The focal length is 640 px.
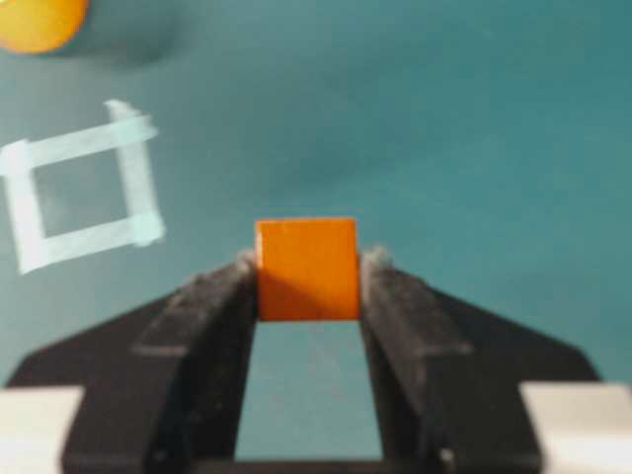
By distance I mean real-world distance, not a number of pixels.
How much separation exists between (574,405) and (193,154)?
0.244 m

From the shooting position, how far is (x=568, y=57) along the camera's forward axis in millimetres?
308

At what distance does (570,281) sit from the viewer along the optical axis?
29.4cm

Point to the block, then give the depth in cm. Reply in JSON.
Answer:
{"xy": [307, 268], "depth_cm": 15.2}

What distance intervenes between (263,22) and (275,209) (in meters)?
0.091

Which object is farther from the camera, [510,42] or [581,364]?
[510,42]

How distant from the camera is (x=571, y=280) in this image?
0.966ft

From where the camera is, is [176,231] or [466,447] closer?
[466,447]

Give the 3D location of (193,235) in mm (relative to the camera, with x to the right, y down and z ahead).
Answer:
(-55, -5, 295)

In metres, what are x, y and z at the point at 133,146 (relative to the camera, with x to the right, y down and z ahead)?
(-0.083, -0.046, 0.299)

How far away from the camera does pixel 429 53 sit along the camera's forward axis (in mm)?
307

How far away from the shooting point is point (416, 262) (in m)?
0.294

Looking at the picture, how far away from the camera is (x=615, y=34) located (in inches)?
12.17

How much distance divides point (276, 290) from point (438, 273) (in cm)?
15.7

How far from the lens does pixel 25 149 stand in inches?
11.72

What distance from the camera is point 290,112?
301 mm

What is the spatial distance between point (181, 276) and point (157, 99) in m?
0.084
